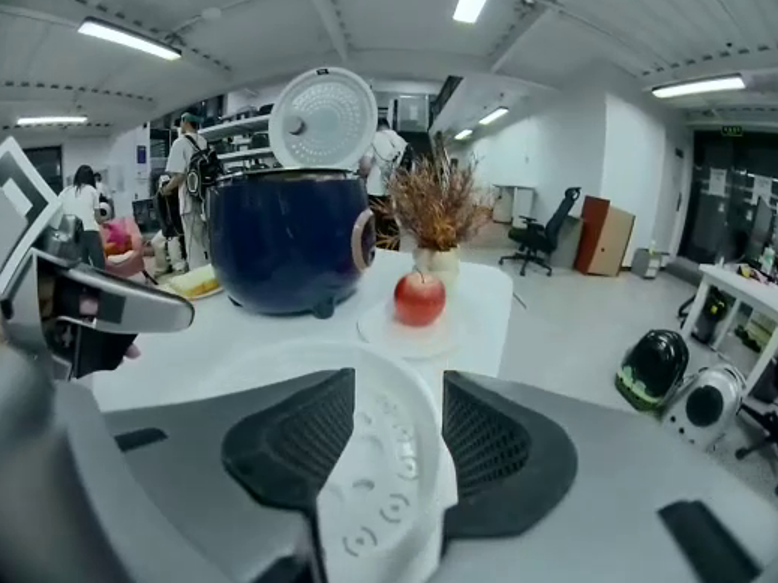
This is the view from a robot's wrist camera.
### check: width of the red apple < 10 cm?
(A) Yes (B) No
A

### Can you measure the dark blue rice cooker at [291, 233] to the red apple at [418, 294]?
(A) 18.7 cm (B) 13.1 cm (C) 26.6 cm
A

